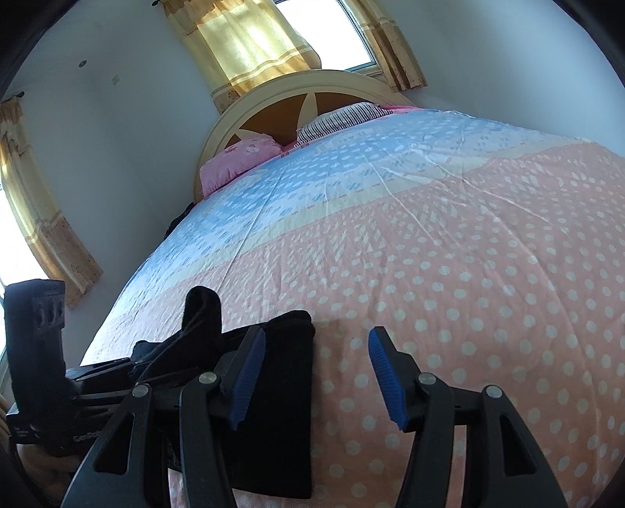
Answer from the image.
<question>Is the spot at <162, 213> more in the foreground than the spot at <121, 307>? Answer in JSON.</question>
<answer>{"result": false}</answer>
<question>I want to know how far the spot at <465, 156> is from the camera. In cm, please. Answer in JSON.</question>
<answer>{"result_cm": 35.7}</answer>
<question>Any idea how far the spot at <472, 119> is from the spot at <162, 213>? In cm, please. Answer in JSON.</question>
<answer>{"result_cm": 252.3}</answer>
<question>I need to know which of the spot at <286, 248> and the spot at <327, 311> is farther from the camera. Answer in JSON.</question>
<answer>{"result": "spot at <286, 248>"}</answer>
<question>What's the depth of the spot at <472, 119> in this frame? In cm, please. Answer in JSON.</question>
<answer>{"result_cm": 59.8}</answer>
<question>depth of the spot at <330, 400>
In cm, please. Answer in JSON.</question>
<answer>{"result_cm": 14.5}</answer>
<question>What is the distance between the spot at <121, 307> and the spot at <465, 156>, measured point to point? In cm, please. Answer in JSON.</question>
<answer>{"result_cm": 105.0}</answer>
